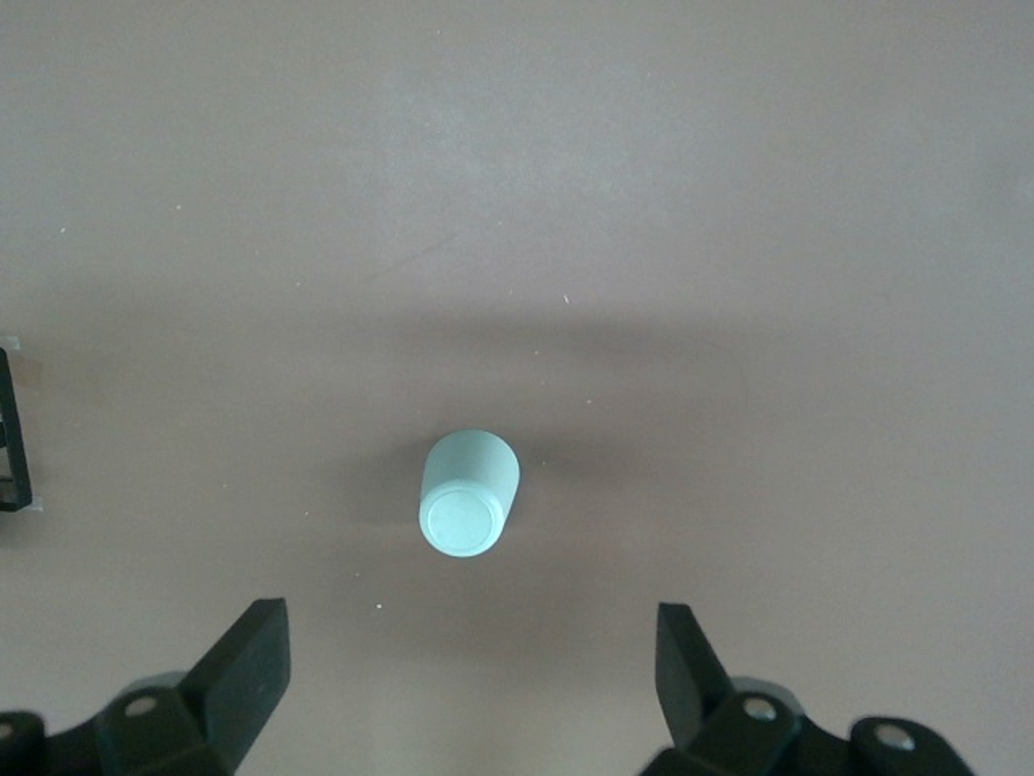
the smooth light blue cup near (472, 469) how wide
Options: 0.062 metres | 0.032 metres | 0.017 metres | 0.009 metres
0.062 metres

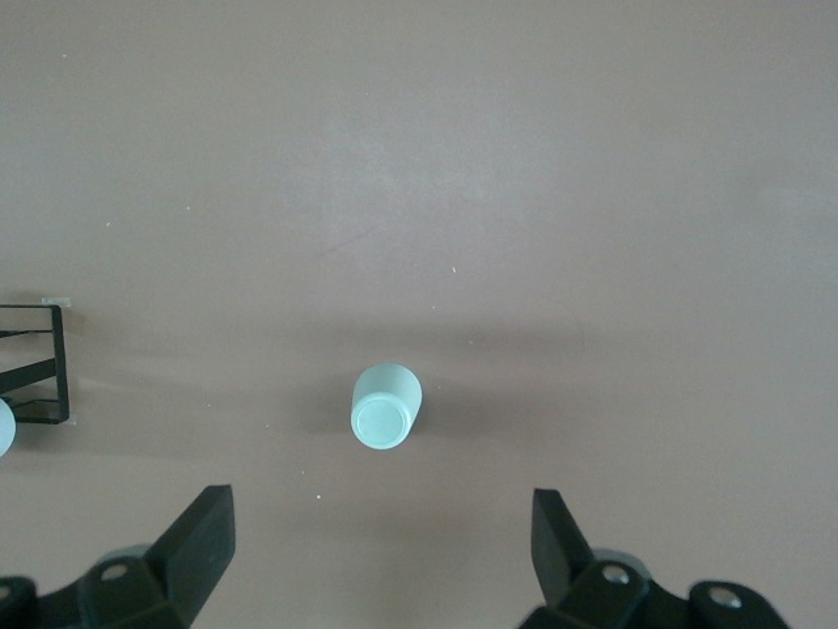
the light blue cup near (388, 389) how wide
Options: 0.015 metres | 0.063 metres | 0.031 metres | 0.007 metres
0.063 metres

